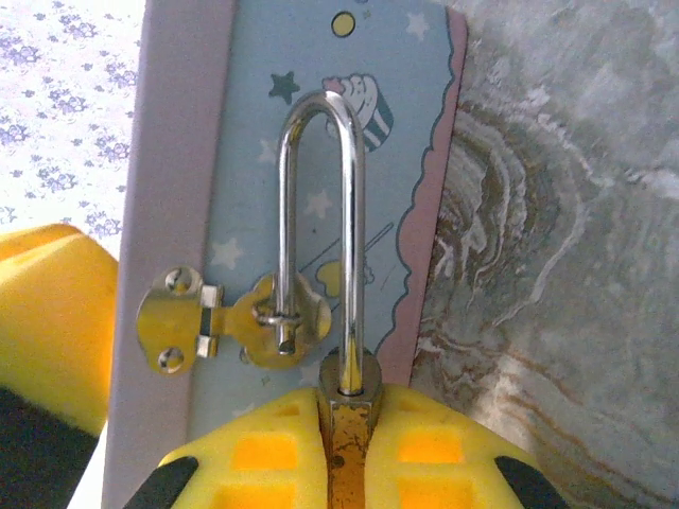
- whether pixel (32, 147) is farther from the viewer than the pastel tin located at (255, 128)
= Yes.
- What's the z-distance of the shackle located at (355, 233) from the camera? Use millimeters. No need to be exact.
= 72
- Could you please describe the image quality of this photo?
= The photo is somewhat grainy and soft, but the main objects are easy to make out.
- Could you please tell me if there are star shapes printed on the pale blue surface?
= Yes, there are.
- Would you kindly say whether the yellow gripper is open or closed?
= The gripper is closed around the body of the padlock.
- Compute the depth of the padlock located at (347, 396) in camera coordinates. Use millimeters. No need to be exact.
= 75
